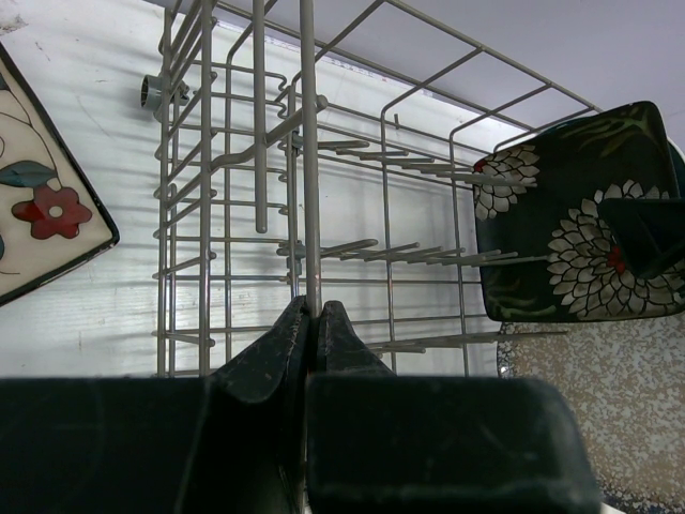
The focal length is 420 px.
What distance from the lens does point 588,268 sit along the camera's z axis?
398mm

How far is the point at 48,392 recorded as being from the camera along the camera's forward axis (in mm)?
34

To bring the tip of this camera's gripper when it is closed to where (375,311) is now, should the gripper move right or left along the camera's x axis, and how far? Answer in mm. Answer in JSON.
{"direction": "right", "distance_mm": 49}

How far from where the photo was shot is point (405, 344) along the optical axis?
0.45 meters

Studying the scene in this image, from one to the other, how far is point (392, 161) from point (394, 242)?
9.1cm

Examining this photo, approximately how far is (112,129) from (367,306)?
0.28 meters

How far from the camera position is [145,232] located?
0.33 meters

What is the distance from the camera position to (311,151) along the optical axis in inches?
5.63

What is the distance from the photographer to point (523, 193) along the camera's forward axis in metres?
0.45

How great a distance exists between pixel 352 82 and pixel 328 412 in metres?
0.49

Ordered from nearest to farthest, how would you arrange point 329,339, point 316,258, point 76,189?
point 329,339 < point 316,258 < point 76,189

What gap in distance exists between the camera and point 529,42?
1.579 ft

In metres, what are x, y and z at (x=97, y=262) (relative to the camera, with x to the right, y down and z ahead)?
(-0.175, 0.001, 0.308)

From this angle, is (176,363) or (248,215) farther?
(248,215)

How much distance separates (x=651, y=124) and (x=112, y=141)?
0.45 metres

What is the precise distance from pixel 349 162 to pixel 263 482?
0.41m

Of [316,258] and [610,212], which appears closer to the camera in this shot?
[316,258]

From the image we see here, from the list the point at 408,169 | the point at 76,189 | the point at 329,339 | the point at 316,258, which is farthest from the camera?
the point at 408,169

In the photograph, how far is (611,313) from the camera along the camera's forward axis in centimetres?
37.8

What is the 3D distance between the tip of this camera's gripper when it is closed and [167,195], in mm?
215

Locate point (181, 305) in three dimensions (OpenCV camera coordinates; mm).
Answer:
(-122, 36, 334)

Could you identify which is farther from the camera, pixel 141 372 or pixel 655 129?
pixel 655 129

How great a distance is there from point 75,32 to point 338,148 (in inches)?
9.50

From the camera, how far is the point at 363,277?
44.3cm

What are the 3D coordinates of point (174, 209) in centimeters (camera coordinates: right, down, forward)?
(-12.5, -4.1, 33.0)

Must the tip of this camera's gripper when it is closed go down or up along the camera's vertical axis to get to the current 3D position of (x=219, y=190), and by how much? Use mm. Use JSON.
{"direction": "up", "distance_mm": 78}

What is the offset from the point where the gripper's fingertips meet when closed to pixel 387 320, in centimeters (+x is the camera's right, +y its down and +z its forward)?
(6.3, 4.7, 30.4)
